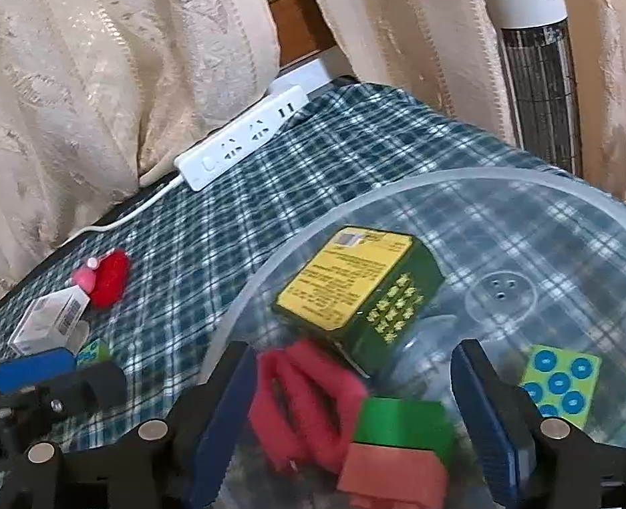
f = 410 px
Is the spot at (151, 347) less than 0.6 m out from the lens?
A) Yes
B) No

A

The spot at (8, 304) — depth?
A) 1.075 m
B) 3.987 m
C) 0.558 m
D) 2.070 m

C

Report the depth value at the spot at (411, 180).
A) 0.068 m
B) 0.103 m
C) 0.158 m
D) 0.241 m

D

